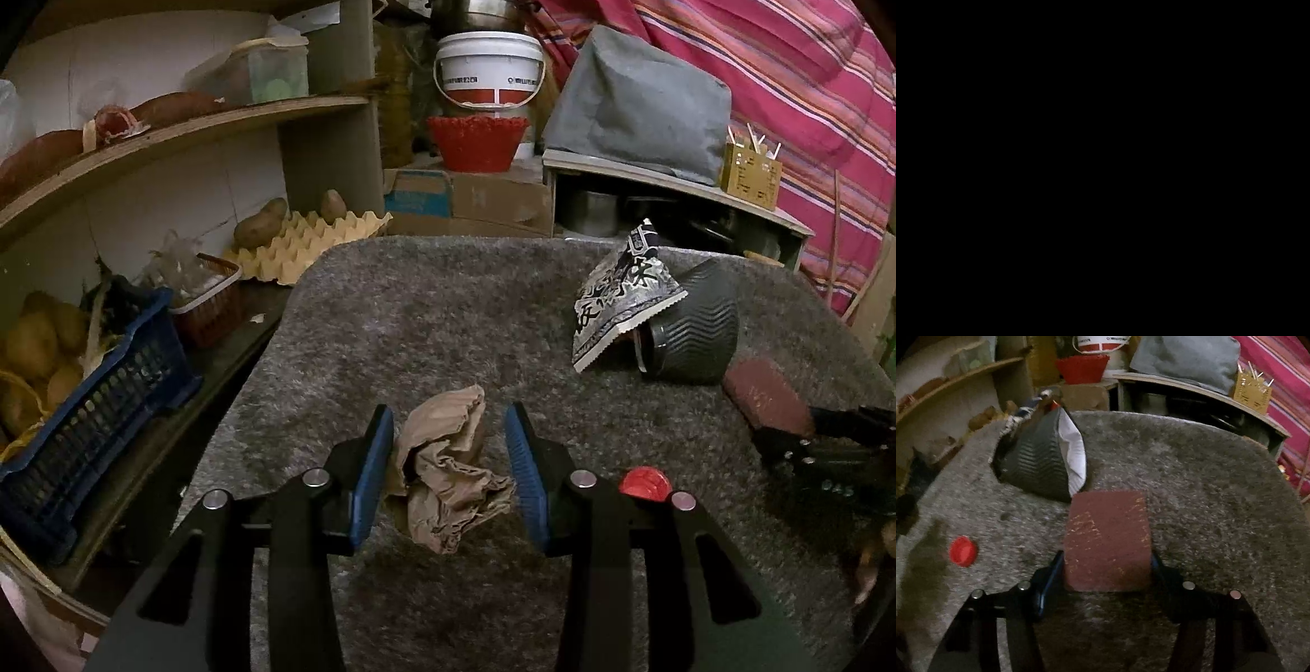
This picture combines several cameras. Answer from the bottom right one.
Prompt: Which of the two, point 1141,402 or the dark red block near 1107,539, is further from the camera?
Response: point 1141,402

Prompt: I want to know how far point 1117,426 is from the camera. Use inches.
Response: 10.3 inches

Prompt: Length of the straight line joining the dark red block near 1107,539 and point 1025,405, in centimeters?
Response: 16.6 centimeters

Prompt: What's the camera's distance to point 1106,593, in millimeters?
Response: 106 millimeters

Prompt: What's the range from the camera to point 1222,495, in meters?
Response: 0.158 meters

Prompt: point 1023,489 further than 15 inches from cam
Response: no

